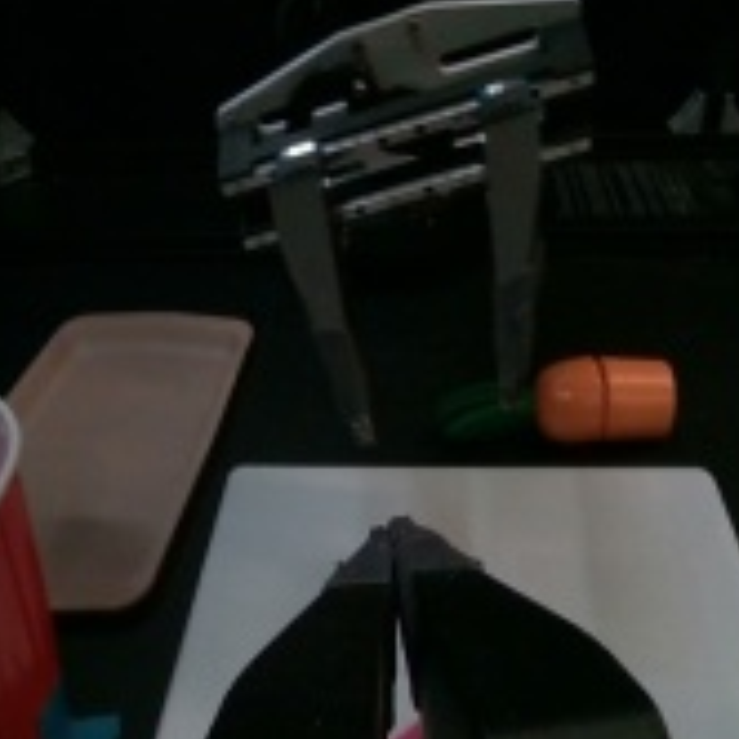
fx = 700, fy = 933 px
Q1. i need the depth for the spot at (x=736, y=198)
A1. 608 mm

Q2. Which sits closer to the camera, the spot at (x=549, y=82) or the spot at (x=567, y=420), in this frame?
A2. the spot at (x=549, y=82)

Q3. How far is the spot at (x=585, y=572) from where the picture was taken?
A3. 333 mm

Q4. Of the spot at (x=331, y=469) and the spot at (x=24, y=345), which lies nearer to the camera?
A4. the spot at (x=331, y=469)

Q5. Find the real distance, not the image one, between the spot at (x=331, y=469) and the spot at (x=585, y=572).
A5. 147 mm

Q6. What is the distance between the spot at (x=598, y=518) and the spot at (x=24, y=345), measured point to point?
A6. 422 mm

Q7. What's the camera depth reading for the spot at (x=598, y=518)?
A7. 357 mm

